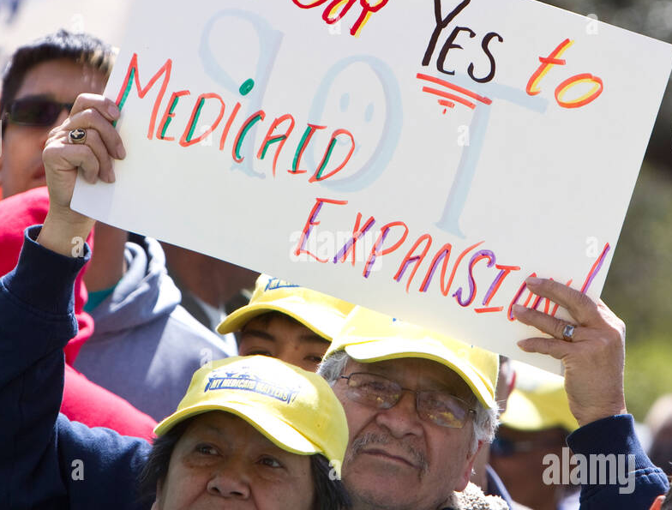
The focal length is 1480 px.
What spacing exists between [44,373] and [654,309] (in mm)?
10048

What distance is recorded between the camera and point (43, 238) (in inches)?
108

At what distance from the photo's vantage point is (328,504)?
2.67 m

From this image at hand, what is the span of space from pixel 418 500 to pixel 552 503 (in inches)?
76.9

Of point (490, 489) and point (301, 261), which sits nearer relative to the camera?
point (301, 261)

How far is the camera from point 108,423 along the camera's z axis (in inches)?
122

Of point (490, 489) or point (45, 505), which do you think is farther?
point (490, 489)

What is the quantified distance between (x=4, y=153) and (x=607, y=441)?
196 centimetres

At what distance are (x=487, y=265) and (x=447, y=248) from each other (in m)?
0.08

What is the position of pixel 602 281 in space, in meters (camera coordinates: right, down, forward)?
(0.51, 0.05, 2.83)

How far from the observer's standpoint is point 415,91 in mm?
2908

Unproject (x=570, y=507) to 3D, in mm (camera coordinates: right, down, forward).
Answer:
(809, 872, 5095)

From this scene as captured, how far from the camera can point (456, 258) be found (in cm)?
284

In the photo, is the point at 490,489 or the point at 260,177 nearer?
the point at 260,177

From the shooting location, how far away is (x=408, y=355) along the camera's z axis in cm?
299

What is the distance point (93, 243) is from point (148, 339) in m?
0.27

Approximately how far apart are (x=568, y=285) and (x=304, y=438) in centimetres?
61

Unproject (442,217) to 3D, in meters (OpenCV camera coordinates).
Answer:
(0.21, -0.07, 2.87)

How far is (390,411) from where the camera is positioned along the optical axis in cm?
302

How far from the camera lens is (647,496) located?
2708 millimetres

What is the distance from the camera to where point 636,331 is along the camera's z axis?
12543 millimetres
